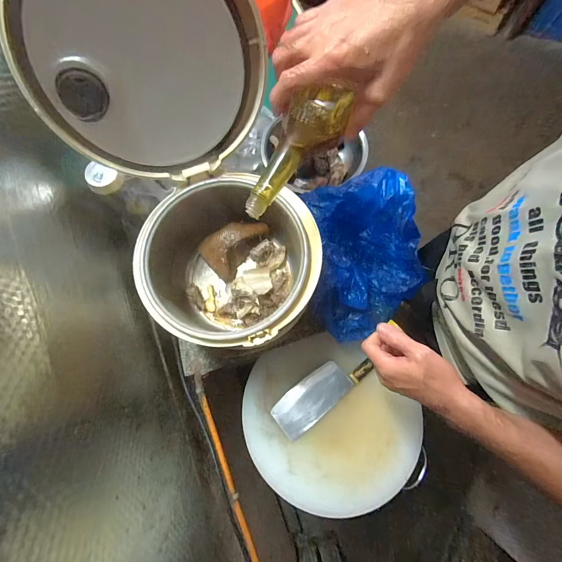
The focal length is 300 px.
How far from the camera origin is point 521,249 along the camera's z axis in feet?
0.922

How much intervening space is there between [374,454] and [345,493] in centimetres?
9.3

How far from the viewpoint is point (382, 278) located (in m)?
0.596

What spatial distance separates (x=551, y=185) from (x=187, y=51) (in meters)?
0.406

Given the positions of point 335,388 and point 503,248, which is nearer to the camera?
point 503,248

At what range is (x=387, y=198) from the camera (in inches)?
22.06

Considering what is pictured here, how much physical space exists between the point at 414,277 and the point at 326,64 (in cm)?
44.3

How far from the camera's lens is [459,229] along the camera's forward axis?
0.409 meters

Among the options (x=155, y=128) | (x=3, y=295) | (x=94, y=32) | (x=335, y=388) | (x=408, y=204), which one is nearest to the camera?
(x=94, y=32)

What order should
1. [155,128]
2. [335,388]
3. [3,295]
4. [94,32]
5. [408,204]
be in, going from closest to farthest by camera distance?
[94,32]
[155,128]
[3,295]
[408,204]
[335,388]

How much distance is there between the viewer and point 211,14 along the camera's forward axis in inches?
12.93

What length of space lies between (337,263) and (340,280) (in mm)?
33

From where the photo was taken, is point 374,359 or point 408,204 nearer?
point 374,359

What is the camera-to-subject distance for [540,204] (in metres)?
0.270

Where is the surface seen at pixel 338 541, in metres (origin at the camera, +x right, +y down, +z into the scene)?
(0.228, 1.031, 1.179)

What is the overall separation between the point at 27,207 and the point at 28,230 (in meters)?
0.037

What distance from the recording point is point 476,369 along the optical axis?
40.3 cm

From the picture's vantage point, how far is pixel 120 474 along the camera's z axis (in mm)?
381

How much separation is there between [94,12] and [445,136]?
195.6 centimetres

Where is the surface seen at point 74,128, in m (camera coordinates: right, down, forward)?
(-0.247, -0.182, 0.357)

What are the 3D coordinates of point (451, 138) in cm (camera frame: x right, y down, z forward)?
(102.1, -85.0, 178.3)

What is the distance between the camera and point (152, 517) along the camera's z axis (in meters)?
0.391

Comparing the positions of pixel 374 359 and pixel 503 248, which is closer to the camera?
pixel 503 248
